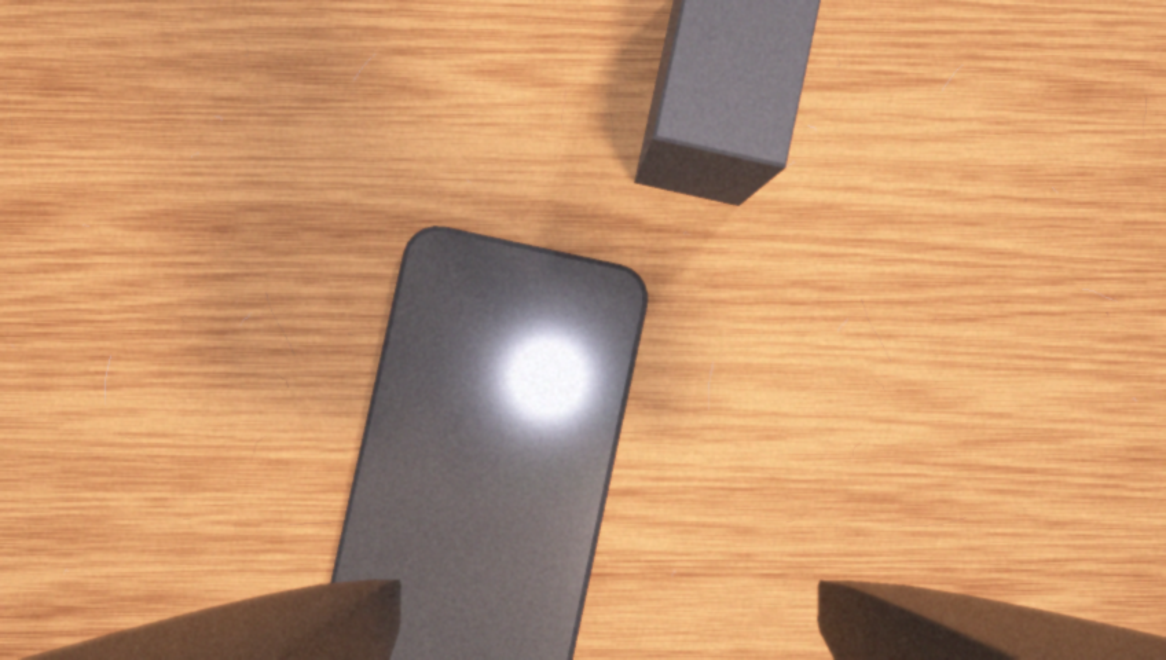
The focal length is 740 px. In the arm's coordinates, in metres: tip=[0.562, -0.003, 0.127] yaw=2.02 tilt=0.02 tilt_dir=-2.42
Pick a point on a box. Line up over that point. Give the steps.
Box: at (726, 96)
Where the gripper would land: (594, 514)
Error right in the image ~ 0.029 m
Error up in the image ~ 0.110 m
Image right, in the arm's axes = (cos(yaw), sin(yaw)) = (cos(2.02), sin(2.02)) = (-0.434, 0.901)
Image up, in the arm's axes = (-sin(yaw), cos(yaw)) = (-0.901, -0.434)
Move = error right * image right + error up * image up = 0.029 * (-0.434, 0.901) + 0.110 * (-0.901, -0.434) = (-0.112, -0.022) m
Target = tip + move = (0.562, -0.003) + (-0.112, -0.022) = (0.450, -0.025) m
Distance to move = sqrt((-0.112)**2 + (-0.022)**2) = 0.114 m
Already lined up (within 0.02 m)? 0.114 >= 0.02, so no
